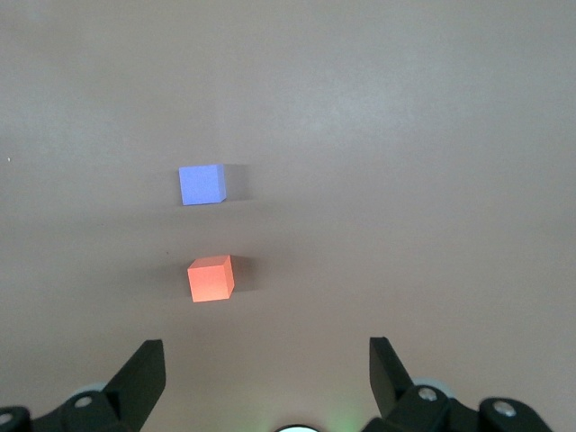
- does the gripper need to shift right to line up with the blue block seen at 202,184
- Nope.
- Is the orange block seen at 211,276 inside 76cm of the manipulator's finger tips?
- Yep.
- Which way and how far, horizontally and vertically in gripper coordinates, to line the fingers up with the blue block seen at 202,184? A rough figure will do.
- In the gripper frame, pointing the fingers straight at the blue block seen at 202,184 calls for a shift of 12cm to the left and 7cm up.
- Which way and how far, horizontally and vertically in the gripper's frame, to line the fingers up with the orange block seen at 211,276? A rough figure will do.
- Move the gripper 12cm to the left and 9cm down.
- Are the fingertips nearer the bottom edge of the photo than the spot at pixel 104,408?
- Nope.
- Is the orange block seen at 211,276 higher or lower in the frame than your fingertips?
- The orange block seen at 211,276 is higher in the frame.
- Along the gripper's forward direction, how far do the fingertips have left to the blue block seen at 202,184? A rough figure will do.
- Around 40cm to go.
